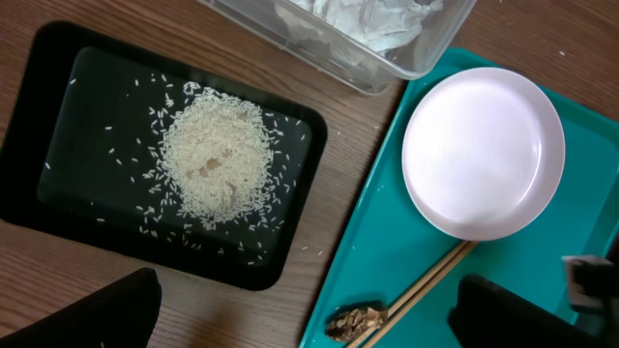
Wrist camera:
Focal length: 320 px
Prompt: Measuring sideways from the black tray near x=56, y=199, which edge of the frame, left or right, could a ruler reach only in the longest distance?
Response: right

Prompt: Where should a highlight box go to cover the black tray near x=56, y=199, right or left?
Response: left

